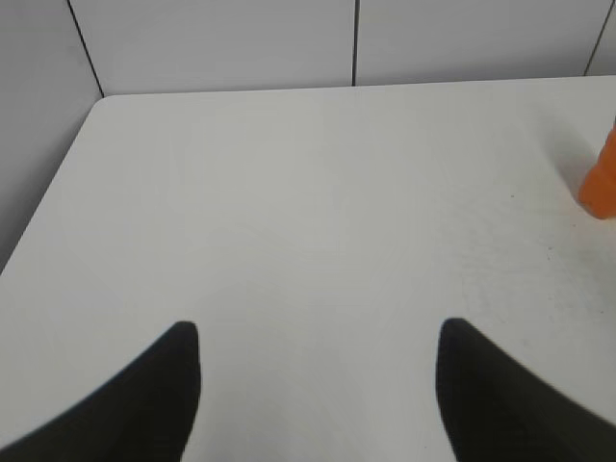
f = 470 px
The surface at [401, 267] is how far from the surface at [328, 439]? 186 mm.
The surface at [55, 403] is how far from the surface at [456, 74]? 678 mm.
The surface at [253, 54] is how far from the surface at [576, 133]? 465 mm.
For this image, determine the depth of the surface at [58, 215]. 538 mm.
